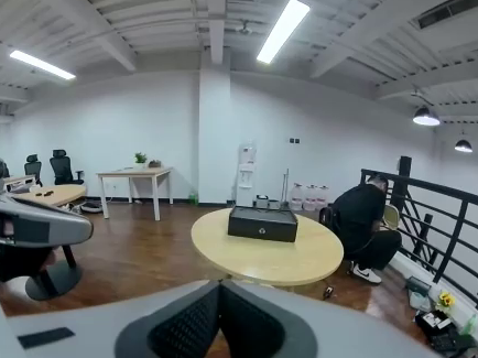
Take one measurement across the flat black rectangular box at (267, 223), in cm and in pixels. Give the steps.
True size ≈ 23.8 cm
Edge pixels: (228, 219), (298, 227)
Size in pixels = √((298 - 228)² + (227 - 219)²) = 70 px
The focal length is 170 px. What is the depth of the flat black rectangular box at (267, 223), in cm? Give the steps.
Depth = focal length · true size / size in pixels = 170 · 23.8 / 70 = 57.8 cm
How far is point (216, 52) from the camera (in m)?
2.040
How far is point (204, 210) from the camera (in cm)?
290.2
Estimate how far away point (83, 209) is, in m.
2.482
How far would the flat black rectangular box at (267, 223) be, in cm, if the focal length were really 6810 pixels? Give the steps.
Depth = focal length · true size / size in pixels = 6810 · 23.8 / 70 = 2315.4 cm
